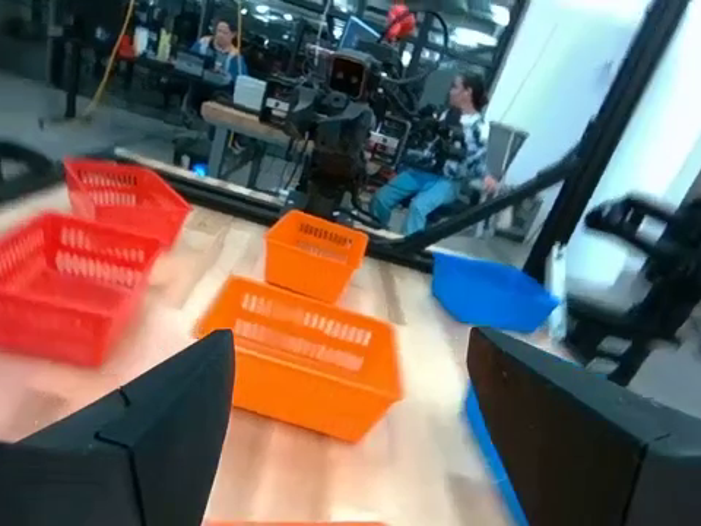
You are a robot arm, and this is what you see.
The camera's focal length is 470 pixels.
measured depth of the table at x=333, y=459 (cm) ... 32.4
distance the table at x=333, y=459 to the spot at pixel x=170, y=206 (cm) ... 34.7
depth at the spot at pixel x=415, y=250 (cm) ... 80.3
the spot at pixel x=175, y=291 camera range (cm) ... 47.0
